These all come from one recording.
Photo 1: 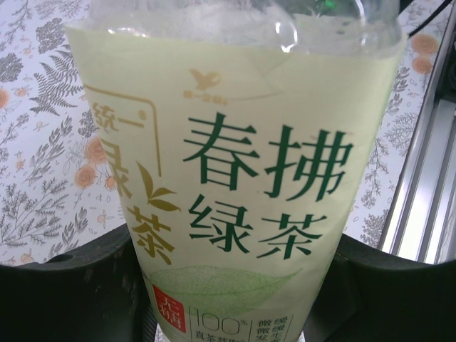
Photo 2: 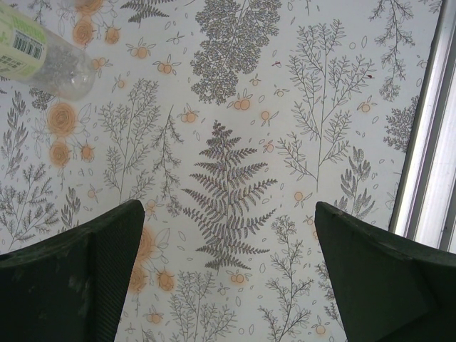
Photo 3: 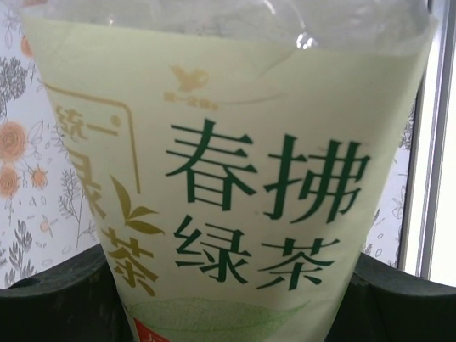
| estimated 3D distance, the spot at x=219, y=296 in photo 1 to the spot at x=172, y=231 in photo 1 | 22 mm |
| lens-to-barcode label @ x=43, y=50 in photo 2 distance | 251 mm |
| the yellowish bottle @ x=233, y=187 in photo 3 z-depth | 50 mm |
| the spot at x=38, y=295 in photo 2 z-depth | 70 mm |
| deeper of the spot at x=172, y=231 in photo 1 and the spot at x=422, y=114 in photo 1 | The spot at x=422, y=114 in photo 1 |
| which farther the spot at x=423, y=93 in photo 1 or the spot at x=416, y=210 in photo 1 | The spot at x=423, y=93 in photo 1 |
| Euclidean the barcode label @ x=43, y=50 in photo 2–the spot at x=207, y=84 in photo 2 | 155 mm |
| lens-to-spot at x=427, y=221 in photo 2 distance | 260 mm |
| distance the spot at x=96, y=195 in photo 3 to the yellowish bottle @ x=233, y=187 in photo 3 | 28 mm |
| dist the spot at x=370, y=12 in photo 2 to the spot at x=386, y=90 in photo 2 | 79 mm |
